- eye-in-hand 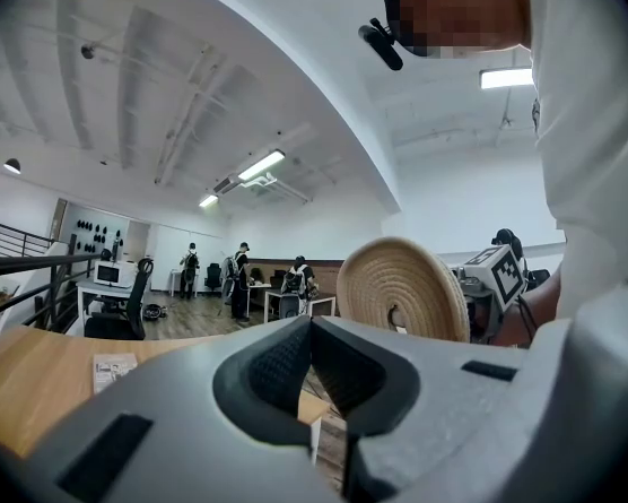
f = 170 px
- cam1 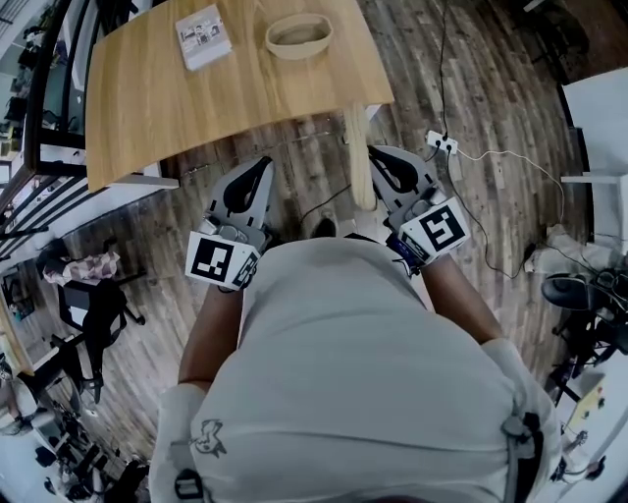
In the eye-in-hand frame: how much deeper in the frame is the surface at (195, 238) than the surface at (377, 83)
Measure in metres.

3.65

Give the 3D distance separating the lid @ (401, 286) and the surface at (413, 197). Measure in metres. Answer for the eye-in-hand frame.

2.91

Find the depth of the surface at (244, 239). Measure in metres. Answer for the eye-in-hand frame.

5.26

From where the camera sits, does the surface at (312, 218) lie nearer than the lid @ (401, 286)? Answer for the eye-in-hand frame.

No

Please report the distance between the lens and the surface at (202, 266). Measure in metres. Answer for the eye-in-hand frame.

5.25

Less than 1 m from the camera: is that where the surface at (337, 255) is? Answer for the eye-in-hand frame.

No

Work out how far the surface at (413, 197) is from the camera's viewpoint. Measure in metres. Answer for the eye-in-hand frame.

2.49

